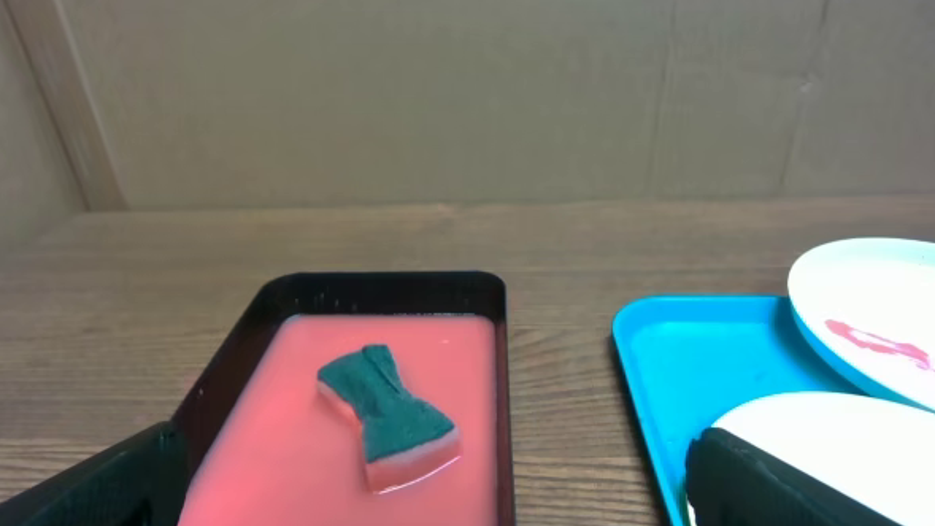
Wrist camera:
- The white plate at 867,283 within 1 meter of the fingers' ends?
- yep
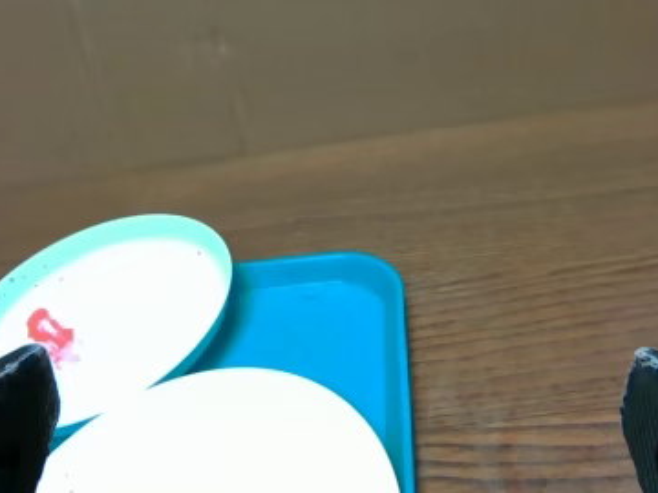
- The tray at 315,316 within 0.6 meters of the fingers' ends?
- yep
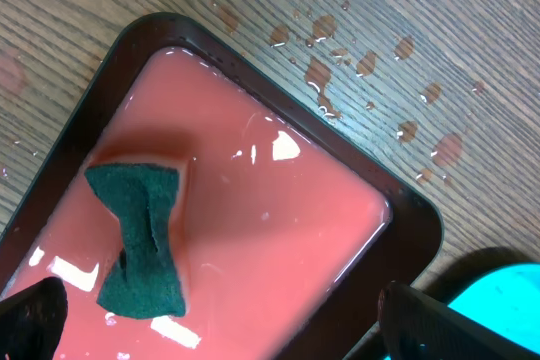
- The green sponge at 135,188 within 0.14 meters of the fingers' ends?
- yep
